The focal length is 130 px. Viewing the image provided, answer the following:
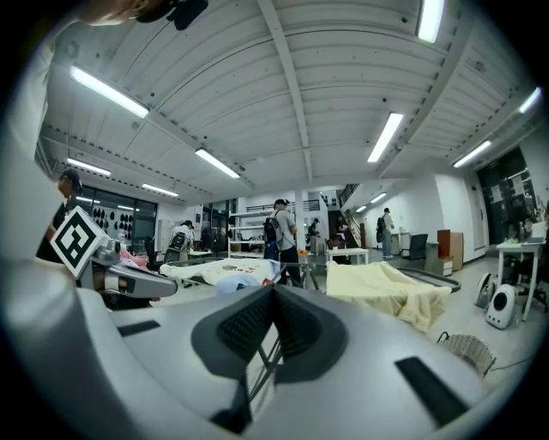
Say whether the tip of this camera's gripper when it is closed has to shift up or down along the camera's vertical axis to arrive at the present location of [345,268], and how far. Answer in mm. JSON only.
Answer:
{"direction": "down", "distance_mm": 205}

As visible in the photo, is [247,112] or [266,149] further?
[266,149]

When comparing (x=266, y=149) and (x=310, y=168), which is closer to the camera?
(x=266, y=149)

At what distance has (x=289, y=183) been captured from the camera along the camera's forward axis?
394.0 cm

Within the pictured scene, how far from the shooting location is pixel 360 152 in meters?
2.422

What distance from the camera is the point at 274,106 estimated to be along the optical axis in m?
1.492

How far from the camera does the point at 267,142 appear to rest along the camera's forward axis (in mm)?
2272

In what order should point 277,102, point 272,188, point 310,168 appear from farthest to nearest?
point 272,188 → point 310,168 → point 277,102

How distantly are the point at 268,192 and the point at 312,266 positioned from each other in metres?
3.705

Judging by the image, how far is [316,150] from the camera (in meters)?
2.527

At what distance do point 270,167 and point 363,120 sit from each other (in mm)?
2287

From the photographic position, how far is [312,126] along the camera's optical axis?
6.119ft

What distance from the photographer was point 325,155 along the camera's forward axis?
8.827 ft

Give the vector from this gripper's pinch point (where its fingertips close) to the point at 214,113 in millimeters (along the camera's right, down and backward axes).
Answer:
(-947, -1689, -1389)

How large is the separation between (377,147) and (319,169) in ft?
5.767

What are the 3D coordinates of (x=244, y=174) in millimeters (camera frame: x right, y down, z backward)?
(-932, -1367, -3548)

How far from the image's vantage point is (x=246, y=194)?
447.3 centimetres

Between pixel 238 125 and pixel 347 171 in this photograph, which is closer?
pixel 238 125

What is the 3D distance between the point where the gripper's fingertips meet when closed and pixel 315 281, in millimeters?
722

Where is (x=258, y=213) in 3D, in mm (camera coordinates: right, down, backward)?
(-555, -257, -3830)

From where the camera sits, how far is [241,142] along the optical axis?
2.222m

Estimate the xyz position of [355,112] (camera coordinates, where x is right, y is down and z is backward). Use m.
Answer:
(1.207, -1.694, -1.443)

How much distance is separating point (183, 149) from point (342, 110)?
3014mm

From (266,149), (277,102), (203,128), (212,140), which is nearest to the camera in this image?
(277,102)

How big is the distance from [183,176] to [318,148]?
373.6 cm

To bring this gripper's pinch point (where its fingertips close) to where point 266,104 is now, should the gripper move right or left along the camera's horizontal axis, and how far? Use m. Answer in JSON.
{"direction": "left", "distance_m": 0.145}

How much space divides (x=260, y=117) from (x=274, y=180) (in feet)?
7.808
